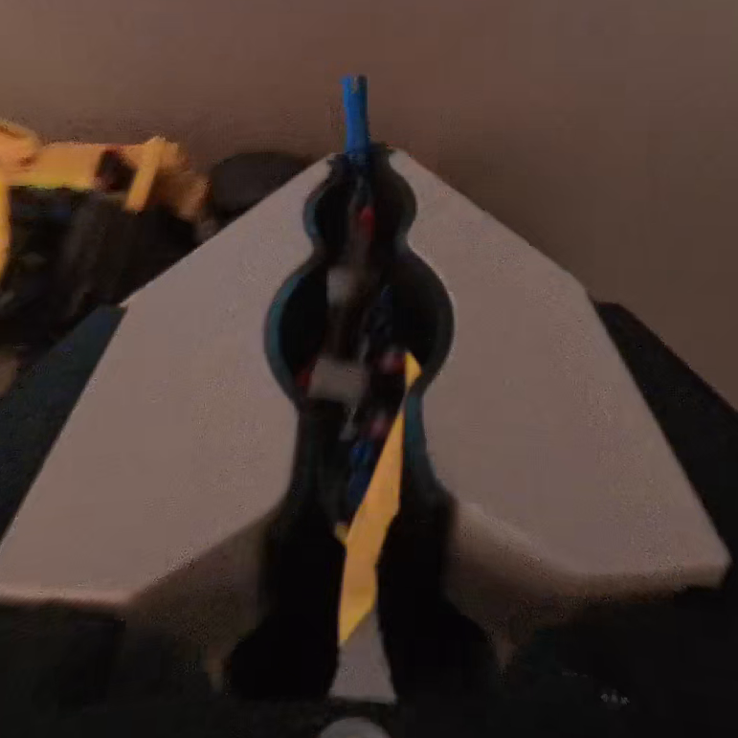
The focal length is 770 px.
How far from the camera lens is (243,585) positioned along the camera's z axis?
73 millimetres

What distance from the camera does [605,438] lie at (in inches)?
3.17

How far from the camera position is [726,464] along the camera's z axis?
7.8cm

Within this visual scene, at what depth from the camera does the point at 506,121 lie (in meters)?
0.235

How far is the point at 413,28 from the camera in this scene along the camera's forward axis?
25.3cm

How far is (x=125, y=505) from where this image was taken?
7.4cm

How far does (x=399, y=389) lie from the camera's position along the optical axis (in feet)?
0.627
